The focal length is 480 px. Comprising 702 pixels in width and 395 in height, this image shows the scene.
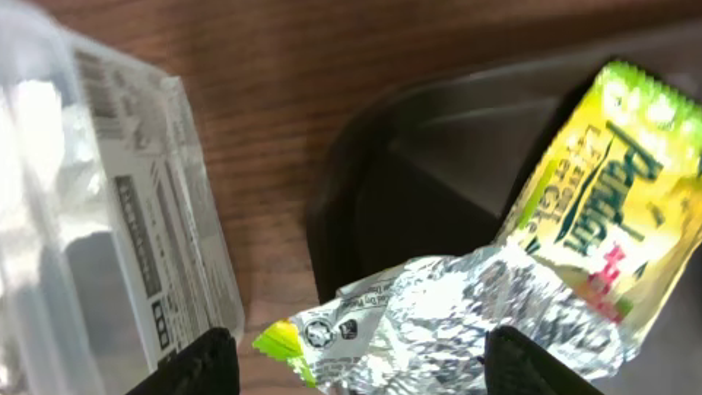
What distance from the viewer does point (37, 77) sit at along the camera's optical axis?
0.092m

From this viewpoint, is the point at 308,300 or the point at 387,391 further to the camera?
the point at 308,300

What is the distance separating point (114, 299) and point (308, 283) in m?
0.082

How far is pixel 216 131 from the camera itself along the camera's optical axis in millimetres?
174

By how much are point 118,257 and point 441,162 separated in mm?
103

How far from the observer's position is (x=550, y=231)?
0.497 feet

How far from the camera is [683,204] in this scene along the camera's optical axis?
146mm

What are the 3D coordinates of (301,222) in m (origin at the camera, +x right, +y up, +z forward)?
(-0.018, -0.009, 0.173)

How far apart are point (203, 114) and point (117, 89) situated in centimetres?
5.1

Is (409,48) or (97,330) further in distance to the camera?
(409,48)

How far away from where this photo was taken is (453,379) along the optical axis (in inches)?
5.95

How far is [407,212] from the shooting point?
166 mm

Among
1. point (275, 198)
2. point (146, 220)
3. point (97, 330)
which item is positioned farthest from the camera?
point (275, 198)

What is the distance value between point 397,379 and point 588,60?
12.0cm

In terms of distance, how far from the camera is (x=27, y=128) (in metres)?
0.086

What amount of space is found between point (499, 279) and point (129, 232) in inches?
4.13

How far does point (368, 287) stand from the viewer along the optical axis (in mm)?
127

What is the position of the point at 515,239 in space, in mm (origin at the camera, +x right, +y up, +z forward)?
(54, -14, 154)

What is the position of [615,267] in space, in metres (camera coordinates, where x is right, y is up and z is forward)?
(0.084, -0.022, 0.149)

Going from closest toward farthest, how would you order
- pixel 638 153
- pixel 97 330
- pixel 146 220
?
pixel 97 330 < pixel 146 220 < pixel 638 153

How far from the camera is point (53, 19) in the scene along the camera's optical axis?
179mm

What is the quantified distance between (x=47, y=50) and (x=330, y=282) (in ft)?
0.340

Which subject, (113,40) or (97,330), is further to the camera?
(113,40)
